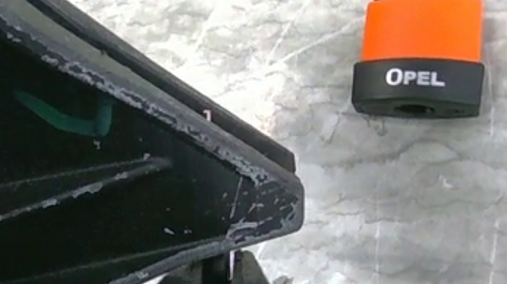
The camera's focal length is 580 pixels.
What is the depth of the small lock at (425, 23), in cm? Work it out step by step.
Physical size ~ 4.0 cm
Edge pixels: (367, 20), (481, 27)
Size in pixels = sqrt((481 - 367)**2 + (27 - 20)**2) = 114 px
Distance = focal length * physical size / size in pixels = 580 * 4.0 / 114 = 20.4 cm
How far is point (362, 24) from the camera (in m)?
0.237
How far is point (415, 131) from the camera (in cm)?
22.6
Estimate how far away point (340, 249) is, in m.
0.233
